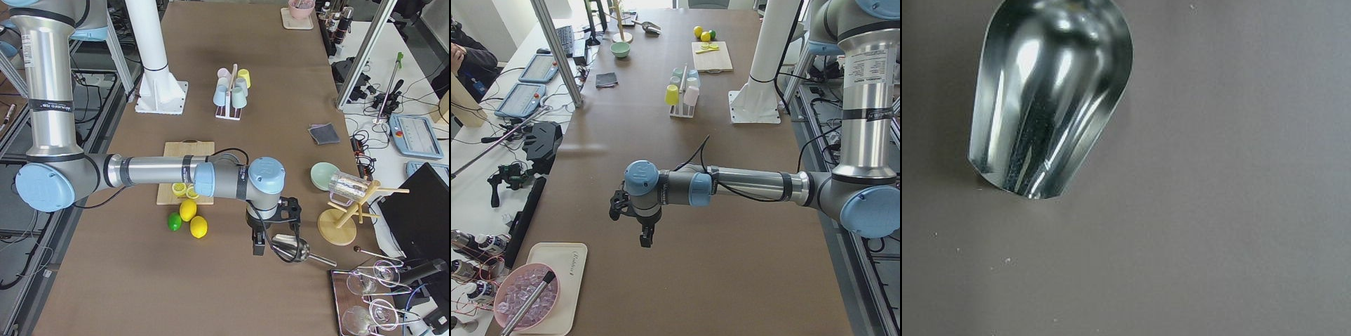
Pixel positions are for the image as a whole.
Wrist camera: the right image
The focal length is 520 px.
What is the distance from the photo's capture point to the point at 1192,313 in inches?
14.84

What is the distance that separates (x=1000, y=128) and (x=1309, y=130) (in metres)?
0.226

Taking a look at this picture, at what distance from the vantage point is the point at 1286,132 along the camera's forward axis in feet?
1.282

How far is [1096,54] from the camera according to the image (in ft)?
1.152

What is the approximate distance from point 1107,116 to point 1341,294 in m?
0.220

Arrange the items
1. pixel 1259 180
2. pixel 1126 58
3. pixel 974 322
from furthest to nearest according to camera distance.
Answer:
pixel 1259 180 > pixel 974 322 > pixel 1126 58

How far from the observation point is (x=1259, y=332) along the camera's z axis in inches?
15.01

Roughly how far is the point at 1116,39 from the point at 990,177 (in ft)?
0.411

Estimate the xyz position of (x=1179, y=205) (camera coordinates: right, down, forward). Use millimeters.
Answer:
(39, 27, 380)

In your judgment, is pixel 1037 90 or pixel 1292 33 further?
pixel 1292 33

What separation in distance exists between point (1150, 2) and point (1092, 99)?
9.2cm

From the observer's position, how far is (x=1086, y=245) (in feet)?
1.219

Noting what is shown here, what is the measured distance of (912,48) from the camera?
36.7cm

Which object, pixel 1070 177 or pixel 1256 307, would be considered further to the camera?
pixel 1256 307

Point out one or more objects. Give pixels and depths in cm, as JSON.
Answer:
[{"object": "metal scoop", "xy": [1051, 84], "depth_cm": 35.0}]

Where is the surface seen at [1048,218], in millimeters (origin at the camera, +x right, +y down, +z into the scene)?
(-55, 36, 370)

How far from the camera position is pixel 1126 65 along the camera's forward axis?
0.338m

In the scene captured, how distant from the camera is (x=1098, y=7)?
0.339m
